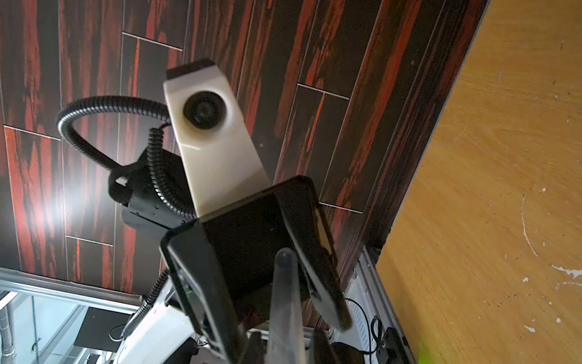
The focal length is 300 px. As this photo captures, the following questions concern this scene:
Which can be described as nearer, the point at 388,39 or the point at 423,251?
the point at 423,251

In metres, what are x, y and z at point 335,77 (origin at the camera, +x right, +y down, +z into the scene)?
(0.089, -0.196, 0.595)

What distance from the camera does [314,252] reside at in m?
0.17

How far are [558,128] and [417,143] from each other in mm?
324

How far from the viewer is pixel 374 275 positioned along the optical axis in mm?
674

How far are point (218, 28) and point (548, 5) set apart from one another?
494 mm

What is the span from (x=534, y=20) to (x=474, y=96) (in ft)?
0.36

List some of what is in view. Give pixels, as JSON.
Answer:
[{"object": "clear test tube", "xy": [285, 319]}]

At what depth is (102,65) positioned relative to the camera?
57.6 cm

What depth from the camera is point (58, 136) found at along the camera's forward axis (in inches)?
24.95

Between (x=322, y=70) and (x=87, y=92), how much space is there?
485mm

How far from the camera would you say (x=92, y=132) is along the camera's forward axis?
0.63 meters

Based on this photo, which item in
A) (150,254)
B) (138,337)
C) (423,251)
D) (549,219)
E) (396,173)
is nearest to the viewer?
(549,219)

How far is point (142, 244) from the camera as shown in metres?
0.75

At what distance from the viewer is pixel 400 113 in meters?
0.63

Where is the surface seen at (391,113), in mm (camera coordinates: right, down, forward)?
(209, -135, 626)

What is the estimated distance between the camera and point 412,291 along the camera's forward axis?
52.5cm

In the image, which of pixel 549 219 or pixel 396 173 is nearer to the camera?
pixel 549 219
